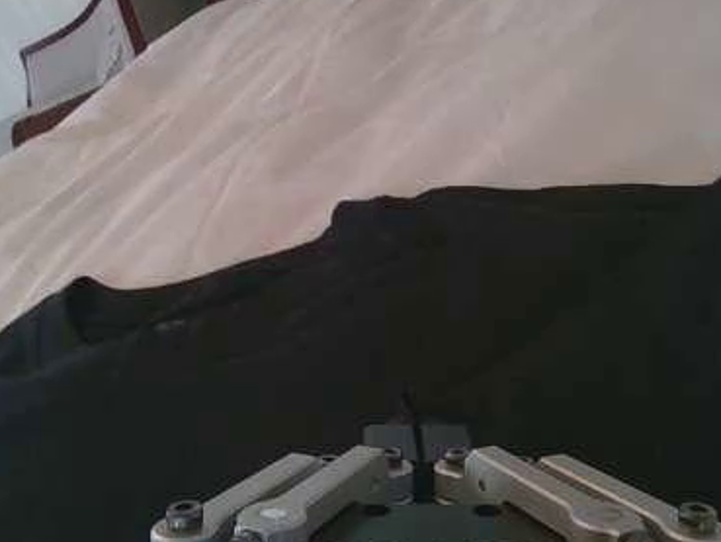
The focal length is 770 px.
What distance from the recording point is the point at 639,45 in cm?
41.8

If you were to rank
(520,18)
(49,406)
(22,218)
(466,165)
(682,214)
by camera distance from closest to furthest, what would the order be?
(682,214)
(49,406)
(466,165)
(520,18)
(22,218)

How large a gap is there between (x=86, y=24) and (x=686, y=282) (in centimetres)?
365.2

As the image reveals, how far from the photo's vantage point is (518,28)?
52.8 cm

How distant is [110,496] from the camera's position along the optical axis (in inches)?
10.63

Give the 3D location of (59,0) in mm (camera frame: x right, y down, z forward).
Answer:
(-1399, -1257, 3560)

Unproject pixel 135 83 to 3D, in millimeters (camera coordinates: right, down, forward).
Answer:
(-330, -276, 1127)

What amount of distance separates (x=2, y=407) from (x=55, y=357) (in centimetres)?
3.8

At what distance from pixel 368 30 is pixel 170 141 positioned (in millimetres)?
213

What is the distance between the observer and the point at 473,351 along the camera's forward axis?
0.260 m

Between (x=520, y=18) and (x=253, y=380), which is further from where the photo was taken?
(x=520, y=18)

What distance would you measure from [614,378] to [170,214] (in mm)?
345

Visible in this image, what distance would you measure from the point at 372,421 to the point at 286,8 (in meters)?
0.873

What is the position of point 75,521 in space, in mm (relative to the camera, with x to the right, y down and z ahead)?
(-98, 87, 266)

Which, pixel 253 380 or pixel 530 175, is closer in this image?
pixel 253 380

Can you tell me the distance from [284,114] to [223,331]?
0.297 meters

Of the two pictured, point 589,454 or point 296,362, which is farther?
point 296,362

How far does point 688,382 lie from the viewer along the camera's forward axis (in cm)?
20.9

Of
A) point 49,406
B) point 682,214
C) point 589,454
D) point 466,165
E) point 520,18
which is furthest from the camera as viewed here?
point 520,18

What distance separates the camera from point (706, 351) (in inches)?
8.49

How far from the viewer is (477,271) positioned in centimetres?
29.7

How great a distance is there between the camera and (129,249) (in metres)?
0.481

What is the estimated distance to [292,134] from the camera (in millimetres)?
528
